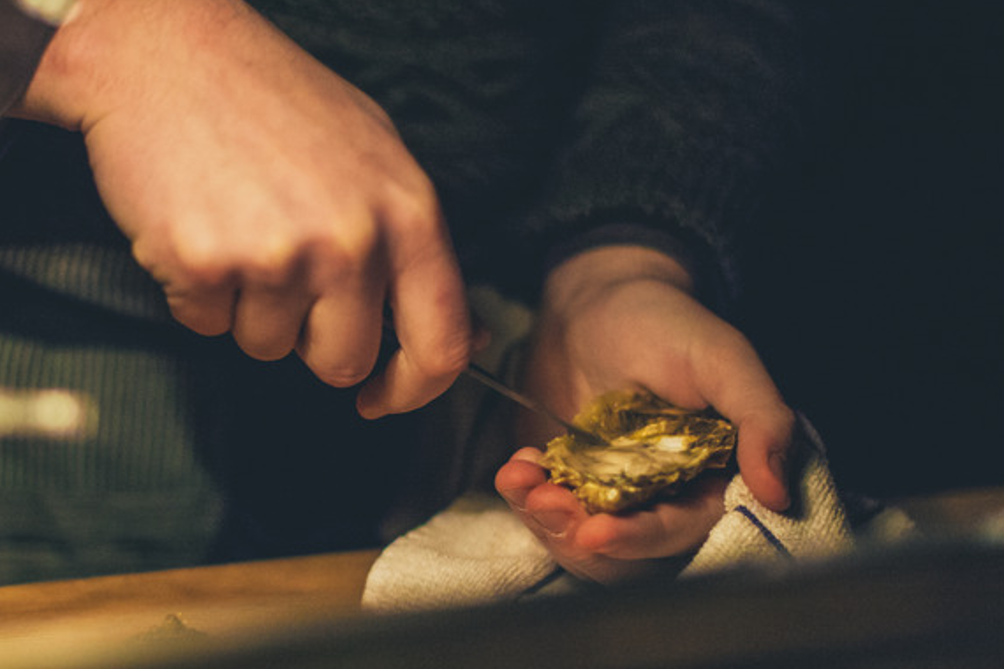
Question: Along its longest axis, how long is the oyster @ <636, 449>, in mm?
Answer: ~86 millimeters

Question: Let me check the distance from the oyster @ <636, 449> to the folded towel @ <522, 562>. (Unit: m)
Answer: ~0.073 meters

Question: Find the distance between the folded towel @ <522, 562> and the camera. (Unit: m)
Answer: ~0.527 meters

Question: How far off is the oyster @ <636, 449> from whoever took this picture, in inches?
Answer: ~21.4 inches

